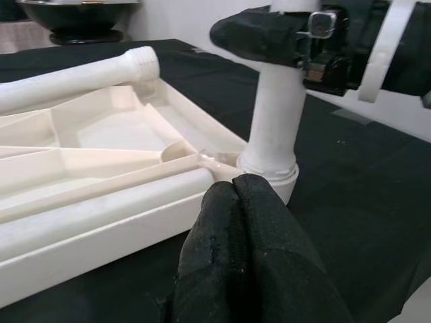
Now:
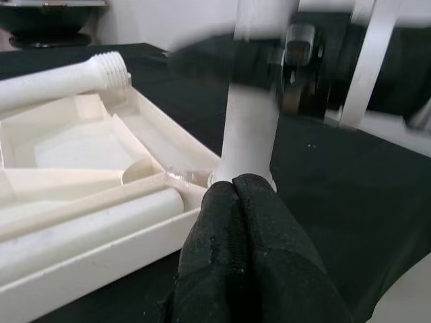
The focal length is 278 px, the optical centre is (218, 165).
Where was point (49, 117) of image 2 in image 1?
[90, 105]
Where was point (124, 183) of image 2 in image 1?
[163, 161]
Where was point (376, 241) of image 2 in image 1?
[400, 230]
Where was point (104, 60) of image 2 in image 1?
[138, 54]
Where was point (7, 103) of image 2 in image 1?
[55, 92]
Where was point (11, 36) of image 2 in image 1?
[51, 32]
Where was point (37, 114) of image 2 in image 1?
[80, 101]
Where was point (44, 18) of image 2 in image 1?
[81, 16]
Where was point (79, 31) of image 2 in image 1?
[112, 28]
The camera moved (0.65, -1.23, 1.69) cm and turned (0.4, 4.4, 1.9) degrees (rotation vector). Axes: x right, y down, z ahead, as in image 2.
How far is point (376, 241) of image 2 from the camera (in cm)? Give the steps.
Match in image 1: (400, 230)
Lens distortion: small
Without the rotation = (400, 230) rotated by (-0.4, -4.4, -1.9) degrees = (373, 224)
Shift in y = 224 − 241 = -17 px
Pixels from centre = 224 − 165 = 59 px
Depth = (focal length × move down − pixels from centre × move ahead) / shift = (278 × (-1.23) − 59 × 1.69) / (-17) = (-341.94 − 99.71) / (-17) = -441.65 / (-17) = 26.0 cm
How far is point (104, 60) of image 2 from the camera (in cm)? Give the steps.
Match in image 1: (138, 54)
Lens distortion: small
Without the rotation = (138, 54) rotated by (-0.4, -4.4, -1.9) degrees = (111, 57)
Shift in x = 111 − 104 = 7 px, too small to triangulate
Depth by eye ≈ 35.8 cm
